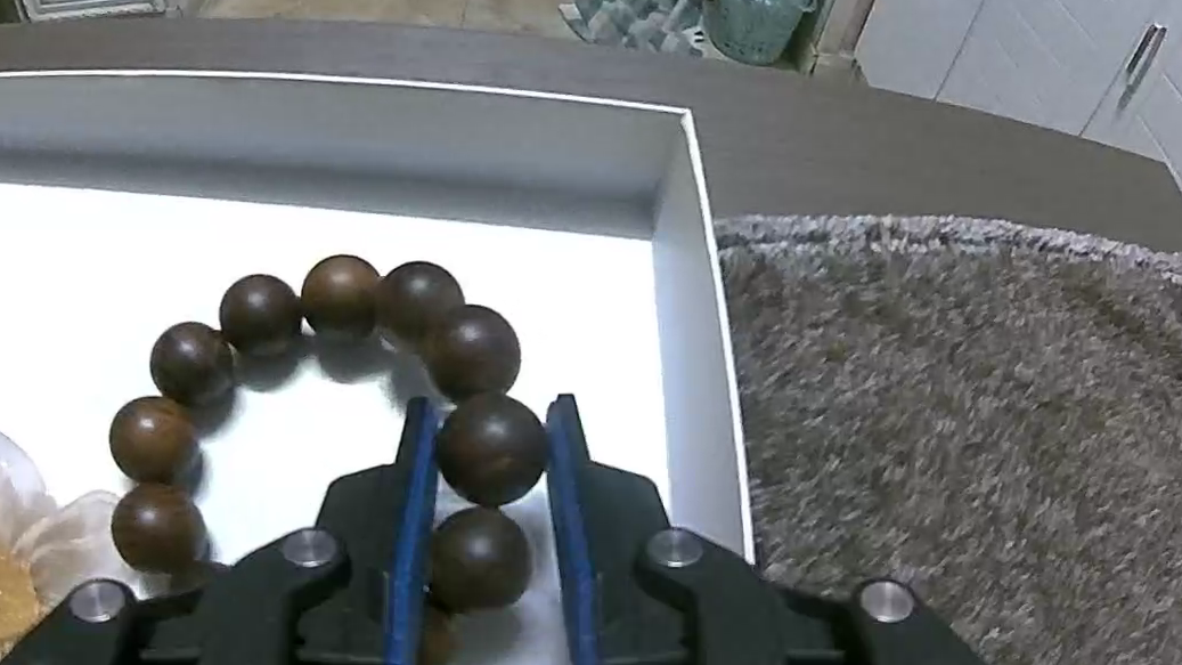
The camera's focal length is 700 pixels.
Relative to the brown bead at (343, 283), is the tray at (26, 227) on the left or the right in the image? left
Assess: is the brown bead narrow enough for a finger spread of 29 mm? Reply YES or NO. YES
